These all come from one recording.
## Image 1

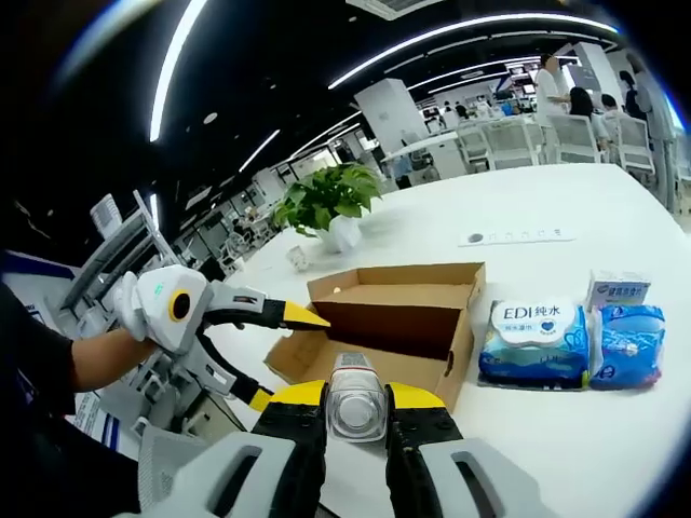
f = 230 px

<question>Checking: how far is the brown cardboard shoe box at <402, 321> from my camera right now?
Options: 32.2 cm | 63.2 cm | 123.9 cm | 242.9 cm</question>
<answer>32.2 cm</answer>
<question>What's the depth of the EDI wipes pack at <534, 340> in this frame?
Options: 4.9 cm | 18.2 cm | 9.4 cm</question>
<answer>18.2 cm</answer>
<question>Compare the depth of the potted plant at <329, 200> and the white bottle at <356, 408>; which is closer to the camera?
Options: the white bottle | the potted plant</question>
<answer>the white bottle</answer>
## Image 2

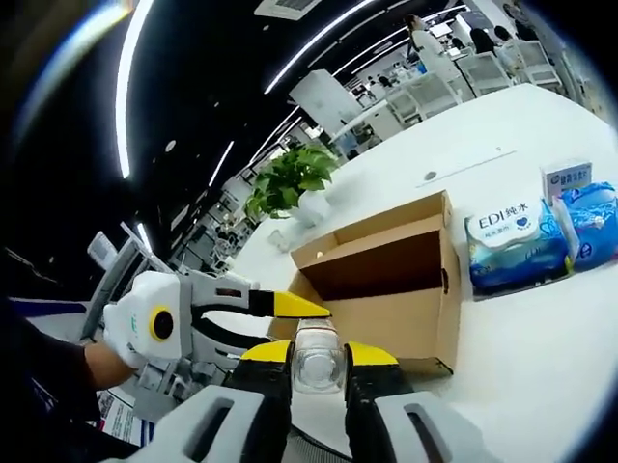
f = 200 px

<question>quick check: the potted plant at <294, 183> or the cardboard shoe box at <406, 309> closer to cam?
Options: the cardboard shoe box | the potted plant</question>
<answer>the cardboard shoe box</answer>
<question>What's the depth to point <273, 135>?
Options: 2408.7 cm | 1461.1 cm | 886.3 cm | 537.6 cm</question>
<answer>537.6 cm</answer>
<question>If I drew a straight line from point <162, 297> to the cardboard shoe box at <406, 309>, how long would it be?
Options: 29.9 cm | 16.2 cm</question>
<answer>29.9 cm</answer>
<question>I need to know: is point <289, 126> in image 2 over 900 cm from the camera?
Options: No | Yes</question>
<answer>No</answer>
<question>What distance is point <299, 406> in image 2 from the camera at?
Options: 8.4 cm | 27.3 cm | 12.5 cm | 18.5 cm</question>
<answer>27.3 cm</answer>
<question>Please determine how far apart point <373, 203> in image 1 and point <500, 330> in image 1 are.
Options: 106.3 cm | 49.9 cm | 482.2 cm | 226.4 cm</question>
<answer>106.3 cm</answer>
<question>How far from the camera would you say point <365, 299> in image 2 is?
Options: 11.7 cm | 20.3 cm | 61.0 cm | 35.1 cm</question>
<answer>35.1 cm</answer>
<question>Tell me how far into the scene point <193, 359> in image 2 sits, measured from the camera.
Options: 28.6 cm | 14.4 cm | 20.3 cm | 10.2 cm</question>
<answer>14.4 cm</answer>
